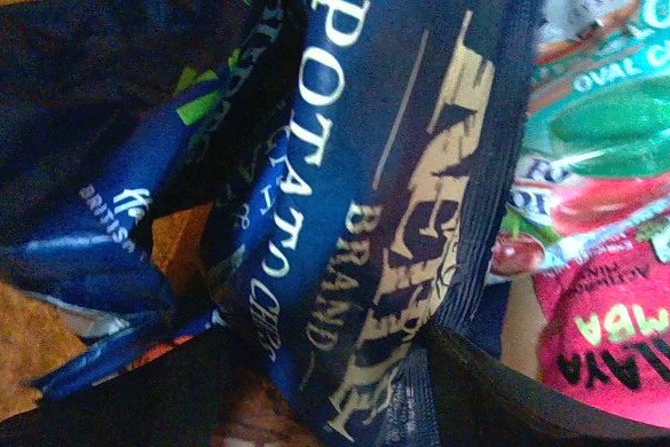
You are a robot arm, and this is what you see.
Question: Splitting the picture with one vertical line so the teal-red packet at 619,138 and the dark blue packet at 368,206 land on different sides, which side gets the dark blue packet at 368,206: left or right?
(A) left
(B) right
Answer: A

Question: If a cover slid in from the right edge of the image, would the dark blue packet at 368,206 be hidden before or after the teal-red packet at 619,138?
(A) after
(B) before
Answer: A

